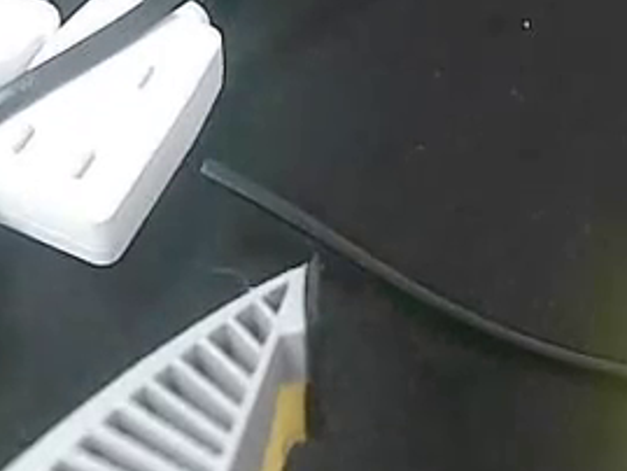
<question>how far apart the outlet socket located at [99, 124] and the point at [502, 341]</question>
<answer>87 millimeters.</answer>
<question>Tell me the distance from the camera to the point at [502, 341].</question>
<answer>210 millimeters.</answer>
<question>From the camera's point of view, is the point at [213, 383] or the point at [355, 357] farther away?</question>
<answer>The point at [355, 357].</answer>
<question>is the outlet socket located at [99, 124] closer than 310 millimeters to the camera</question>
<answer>Yes.</answer>
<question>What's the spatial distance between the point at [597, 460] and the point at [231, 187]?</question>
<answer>88 millimeters.</answer>
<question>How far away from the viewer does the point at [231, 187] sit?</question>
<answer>218 millimeters.</answer>
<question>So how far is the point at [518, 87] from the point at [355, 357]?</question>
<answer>74 millimeters.</answer>
